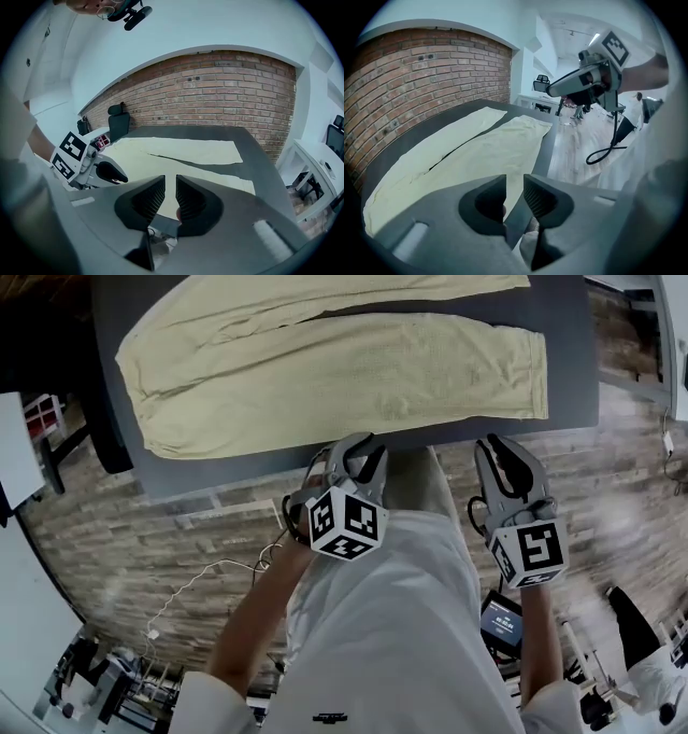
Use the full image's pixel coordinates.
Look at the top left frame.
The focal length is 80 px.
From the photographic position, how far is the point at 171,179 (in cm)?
29.0

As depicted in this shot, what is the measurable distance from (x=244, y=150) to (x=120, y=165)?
2.275 feet

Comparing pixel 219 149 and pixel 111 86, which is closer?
pixel 219 149

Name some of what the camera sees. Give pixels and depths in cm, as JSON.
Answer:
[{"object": "black office chair", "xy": [118, 121], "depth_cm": 103.2}, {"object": "brick wall", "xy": [215, 90], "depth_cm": 59.4}, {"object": "pants", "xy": [176, 152], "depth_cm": 44.2}]

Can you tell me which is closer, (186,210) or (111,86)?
(186,210)

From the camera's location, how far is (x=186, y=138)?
1.908 ft

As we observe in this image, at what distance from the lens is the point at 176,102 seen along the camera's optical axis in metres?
0.772

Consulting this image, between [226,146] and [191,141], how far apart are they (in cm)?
21.6

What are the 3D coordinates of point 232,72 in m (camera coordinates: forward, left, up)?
(0.464, -0.501, 0.518)

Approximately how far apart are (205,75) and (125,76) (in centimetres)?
87.5

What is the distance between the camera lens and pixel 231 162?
0.307 metres

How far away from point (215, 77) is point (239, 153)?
61.3 centimetres

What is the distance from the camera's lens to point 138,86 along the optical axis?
0.847 metres

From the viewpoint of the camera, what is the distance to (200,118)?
29.55 inches

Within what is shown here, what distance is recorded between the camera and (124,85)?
2.998 ft

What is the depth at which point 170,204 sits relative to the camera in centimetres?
20.6

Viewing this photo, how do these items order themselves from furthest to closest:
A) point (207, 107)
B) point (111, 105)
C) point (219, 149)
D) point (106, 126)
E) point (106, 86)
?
point (106, 126) > point (111, 105) > point (106, 86) > point (207, 107) > point (219, 149)

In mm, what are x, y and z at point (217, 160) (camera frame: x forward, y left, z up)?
(337, -215, -118)
